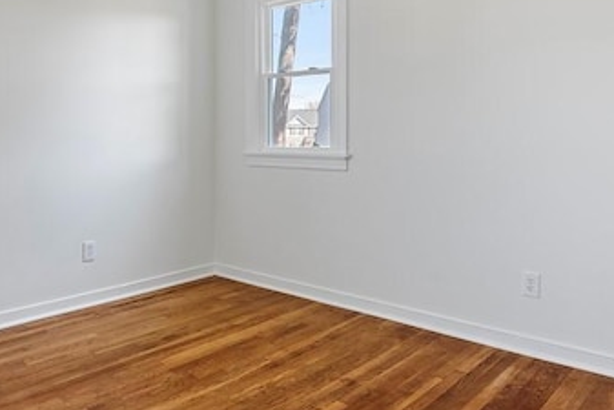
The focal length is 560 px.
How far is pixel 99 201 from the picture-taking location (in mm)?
3658

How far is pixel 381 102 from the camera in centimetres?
358

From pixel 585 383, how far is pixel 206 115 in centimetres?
298

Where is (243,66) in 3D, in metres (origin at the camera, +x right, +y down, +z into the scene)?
(-0.50, -1.08, 4.25)

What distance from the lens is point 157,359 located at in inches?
113

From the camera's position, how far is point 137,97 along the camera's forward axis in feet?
12.6

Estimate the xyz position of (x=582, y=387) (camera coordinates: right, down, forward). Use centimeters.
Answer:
(122, 81, 284)

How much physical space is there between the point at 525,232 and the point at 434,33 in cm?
121

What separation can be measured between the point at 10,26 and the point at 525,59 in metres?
2.89

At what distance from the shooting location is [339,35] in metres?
3.70

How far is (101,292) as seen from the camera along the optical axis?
371 cm

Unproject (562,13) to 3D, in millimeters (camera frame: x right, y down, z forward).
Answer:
(1252, -965, 2933)

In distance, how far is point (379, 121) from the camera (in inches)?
142

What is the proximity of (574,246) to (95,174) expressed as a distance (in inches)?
111

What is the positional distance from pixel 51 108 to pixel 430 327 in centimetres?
266

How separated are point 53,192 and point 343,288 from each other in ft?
6.53

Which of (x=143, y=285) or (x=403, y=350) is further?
(x=143, y=285)

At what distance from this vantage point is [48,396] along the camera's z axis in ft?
7.90

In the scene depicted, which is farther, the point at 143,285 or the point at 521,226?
the point at 143,285

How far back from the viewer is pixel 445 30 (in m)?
3.30

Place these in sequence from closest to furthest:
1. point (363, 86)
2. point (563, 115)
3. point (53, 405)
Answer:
point (53, 405) < point (563, 115) < point (363, 86)

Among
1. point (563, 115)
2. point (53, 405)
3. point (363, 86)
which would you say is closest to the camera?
point (53, 405)

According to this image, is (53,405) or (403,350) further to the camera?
(403,350)
